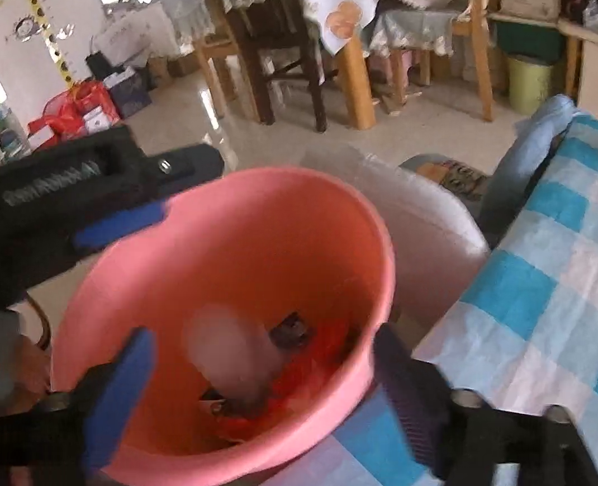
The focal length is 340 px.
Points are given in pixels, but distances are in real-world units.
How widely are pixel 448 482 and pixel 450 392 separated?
0.03 m

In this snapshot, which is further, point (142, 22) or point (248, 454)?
point (142, 22)

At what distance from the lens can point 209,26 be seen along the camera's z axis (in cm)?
122.2

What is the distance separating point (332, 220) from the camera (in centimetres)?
23.1

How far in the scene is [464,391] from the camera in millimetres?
78

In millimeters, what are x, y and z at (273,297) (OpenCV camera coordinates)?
(-23, 50, 312)

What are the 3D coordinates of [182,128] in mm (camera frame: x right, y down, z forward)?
(-683, -681, 1889)

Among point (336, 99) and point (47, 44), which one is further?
point (47, 44)

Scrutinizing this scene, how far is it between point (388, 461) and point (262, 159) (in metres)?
1.30

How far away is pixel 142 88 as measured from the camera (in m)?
2.53

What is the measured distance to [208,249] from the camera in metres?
0.28

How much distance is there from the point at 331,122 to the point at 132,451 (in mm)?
1470

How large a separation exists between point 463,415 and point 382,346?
38 mm

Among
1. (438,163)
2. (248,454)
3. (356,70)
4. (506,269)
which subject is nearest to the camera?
(248,454)

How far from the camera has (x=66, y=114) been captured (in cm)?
209.8

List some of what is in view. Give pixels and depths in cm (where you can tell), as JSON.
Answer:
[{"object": "pink bin", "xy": [231, 257], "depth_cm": 29.0}, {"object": "pale pink cup", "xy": [231, 352]}]

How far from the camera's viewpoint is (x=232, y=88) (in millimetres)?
1954

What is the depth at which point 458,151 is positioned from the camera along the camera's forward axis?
3.575ft
